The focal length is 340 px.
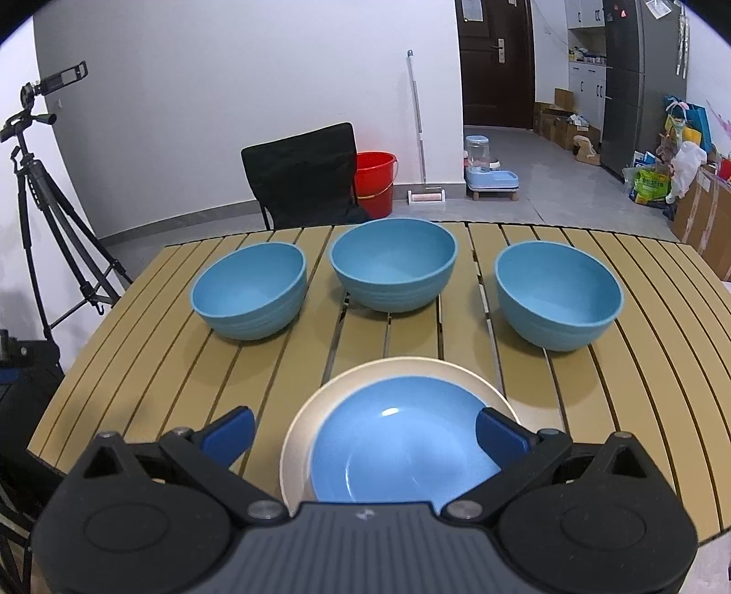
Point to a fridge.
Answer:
(644, 82)

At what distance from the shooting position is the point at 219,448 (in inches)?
4.09

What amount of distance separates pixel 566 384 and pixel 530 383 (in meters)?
0.04

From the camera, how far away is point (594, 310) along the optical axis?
32.9 centimetres

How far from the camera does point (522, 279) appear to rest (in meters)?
0.37

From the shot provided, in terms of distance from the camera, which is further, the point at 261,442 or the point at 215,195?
the point at 215,195

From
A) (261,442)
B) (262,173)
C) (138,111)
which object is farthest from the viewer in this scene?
(138,111)

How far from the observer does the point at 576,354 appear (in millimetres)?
323

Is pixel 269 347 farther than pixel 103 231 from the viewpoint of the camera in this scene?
No

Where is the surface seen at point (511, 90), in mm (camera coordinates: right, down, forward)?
(1653, -2752, 2891)

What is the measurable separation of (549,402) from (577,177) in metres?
2.56

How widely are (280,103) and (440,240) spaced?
162.6 cm

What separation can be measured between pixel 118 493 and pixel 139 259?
245.8 cm

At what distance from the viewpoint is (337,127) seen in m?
0.92

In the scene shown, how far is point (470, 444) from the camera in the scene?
24.9cm

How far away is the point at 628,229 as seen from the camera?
144.7cm

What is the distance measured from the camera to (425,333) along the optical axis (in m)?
0.38

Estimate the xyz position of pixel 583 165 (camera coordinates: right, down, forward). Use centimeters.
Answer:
(187.3, -143.5, 223.6)
